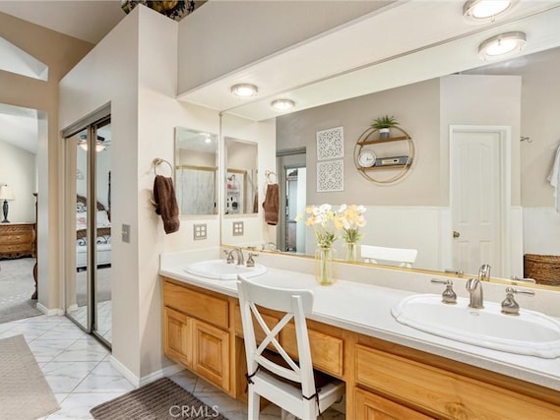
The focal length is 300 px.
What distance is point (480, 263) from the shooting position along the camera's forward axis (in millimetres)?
1500

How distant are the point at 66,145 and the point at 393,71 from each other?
3.53 meters

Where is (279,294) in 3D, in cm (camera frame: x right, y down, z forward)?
(-1, 35, 126)

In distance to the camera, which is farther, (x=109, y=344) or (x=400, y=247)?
(x=109, y=344)

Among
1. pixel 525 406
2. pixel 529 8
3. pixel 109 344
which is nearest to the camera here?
pixel 525 406

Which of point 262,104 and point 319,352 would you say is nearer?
point 319,352

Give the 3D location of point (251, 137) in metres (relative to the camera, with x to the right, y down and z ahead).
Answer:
(-0.25, -0.62, 2.59)

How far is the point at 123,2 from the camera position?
8.00 ft

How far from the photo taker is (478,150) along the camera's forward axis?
153cm

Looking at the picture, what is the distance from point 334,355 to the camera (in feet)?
4.27

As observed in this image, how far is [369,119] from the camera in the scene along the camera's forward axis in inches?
74.5

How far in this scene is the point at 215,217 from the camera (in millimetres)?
2590

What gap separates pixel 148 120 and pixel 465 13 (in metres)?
1.90

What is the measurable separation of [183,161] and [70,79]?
6.30 ft

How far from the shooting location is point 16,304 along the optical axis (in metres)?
3.84

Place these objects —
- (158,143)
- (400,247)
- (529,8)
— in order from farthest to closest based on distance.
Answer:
(158,143) → (400,247) → (529,8)

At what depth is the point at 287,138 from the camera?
2284 millimetres

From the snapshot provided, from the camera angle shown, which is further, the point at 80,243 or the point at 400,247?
the point at 80,243

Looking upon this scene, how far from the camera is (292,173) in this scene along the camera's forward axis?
225cm

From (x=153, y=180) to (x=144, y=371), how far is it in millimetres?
1375

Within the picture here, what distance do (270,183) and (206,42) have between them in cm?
111

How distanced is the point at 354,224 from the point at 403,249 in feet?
0.98

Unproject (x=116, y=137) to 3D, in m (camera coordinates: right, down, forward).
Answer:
(-1.27, -0.57, 2.30)
